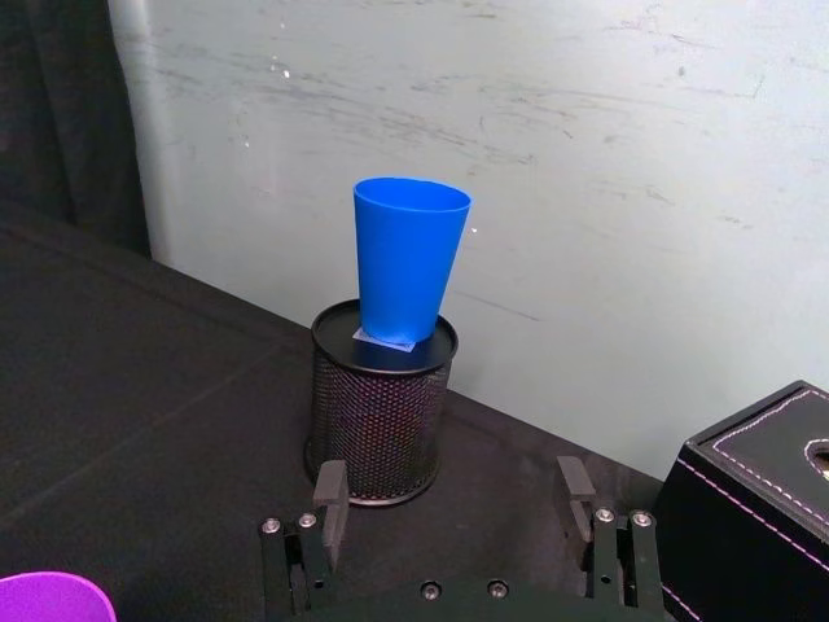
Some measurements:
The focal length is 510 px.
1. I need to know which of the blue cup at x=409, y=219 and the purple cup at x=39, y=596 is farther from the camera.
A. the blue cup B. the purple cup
A. the blue cup
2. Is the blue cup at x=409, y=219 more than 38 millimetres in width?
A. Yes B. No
A. Yes
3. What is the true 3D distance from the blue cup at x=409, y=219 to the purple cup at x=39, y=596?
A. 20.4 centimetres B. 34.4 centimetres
A. 20.4 centimetres
